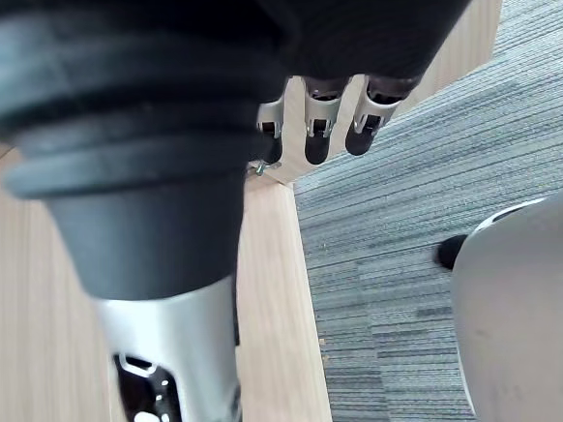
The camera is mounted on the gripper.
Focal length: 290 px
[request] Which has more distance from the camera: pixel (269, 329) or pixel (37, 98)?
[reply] pixel (269, 329)
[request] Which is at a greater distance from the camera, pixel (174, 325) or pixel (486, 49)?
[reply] pixel (486, 49)
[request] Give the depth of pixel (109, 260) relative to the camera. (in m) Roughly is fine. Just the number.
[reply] 0.05
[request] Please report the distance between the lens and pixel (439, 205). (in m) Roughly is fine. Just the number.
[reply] 0.57
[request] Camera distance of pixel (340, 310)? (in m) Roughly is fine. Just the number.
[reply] 0.63
